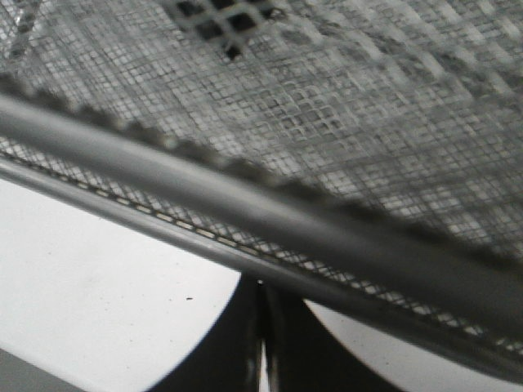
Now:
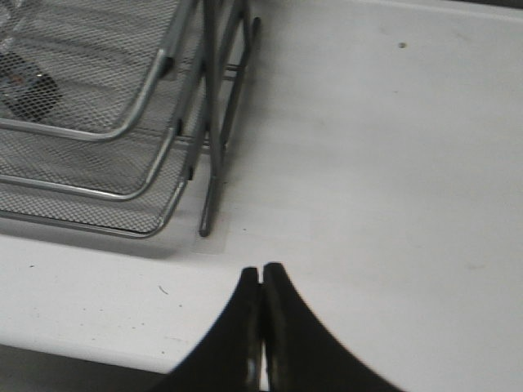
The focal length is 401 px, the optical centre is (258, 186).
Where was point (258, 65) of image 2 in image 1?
out of view
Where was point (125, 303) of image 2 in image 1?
out of view
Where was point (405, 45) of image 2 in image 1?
out of view
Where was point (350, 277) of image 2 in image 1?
out of view
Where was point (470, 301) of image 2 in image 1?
out of view
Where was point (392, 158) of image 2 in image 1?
out of view
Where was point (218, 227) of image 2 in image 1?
out of view
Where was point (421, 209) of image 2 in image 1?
out of view
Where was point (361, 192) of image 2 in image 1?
out of view
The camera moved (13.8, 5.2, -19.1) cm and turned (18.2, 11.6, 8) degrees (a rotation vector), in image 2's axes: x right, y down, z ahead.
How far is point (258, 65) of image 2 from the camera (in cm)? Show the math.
Match in image 1: out of view, so can't triangulate
Depth by eye ≈ 46.6 cm
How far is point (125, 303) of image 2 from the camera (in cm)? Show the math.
Match in image 1: out of view, so can't triangulate
Depth by eye ≈ 33.9 cm
